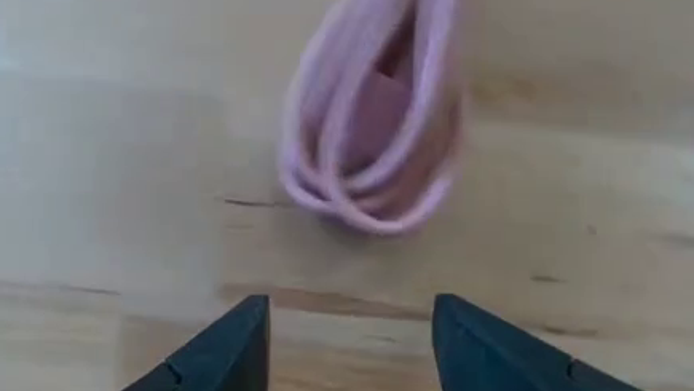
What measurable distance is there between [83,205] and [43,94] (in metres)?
0.03

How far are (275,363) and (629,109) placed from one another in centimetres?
9.7

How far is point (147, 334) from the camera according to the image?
0.395ft

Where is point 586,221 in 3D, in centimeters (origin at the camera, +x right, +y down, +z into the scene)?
(5.3, 0.6, 11.8)

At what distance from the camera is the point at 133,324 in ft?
0.39

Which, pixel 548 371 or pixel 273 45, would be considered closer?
pixel 548 371

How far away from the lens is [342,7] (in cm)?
10.4

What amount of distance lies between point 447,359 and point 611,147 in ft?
0.19

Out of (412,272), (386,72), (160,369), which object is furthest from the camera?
(412,272)

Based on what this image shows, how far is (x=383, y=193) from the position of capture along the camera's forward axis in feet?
0.37

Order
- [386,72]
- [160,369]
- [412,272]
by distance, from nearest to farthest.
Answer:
[160,369], [386,72], [412,272]

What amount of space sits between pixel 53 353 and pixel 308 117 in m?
0.09

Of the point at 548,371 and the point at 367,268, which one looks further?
the point at 367,268

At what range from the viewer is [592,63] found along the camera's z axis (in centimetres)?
11.0

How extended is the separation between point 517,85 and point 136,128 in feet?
0.26

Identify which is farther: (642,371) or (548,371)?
(642,371)

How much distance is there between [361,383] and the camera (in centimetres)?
12.7

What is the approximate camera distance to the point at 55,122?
10.7 centimetres

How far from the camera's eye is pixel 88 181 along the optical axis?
4.35 inches

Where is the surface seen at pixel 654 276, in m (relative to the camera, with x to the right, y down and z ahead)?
(0.071, 0.019, 0.123)

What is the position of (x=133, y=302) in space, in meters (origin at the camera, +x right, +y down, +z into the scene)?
(-0.051, 0.025, 0.118)

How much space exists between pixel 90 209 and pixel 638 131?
0.12 metres

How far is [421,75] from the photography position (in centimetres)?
9.8
